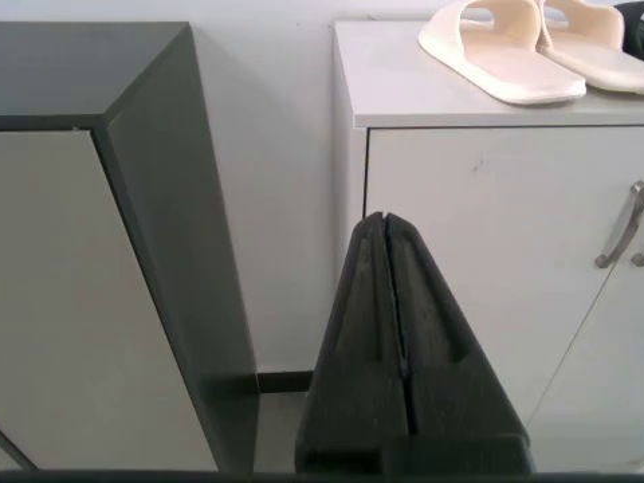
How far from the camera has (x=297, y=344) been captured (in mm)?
960

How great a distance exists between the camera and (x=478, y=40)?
406mm

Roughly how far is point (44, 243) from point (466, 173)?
365mm

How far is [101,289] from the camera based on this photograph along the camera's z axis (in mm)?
426

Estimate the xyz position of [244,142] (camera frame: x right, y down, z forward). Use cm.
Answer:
(-11.5, -14.7, 66.6)

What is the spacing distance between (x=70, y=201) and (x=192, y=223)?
18.9cm

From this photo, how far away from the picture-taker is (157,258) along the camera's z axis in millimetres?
425

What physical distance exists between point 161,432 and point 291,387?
475mm

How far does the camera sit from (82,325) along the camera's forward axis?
0.459 meters

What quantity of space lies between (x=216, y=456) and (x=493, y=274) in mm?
486

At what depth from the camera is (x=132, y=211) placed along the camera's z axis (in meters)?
0.378

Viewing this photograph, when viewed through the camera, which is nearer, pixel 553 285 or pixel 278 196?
pixel 553 285

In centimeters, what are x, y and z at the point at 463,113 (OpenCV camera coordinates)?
(10.7, -9.7, 32.7)

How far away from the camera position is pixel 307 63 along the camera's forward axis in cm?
59.3

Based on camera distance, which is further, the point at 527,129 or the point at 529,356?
the point at 529,356

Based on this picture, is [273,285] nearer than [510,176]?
No

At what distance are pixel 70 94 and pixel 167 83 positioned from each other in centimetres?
13.0

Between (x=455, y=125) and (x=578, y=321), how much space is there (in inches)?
12.32

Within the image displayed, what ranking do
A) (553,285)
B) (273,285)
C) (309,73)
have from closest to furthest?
(553,285), (309,73), (273,285)

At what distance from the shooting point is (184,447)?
62.7cm

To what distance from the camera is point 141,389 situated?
53.2cm

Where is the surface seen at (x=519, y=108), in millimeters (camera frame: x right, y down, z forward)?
(154, -104, 335)

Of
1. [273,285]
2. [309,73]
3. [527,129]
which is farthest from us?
[273,285]
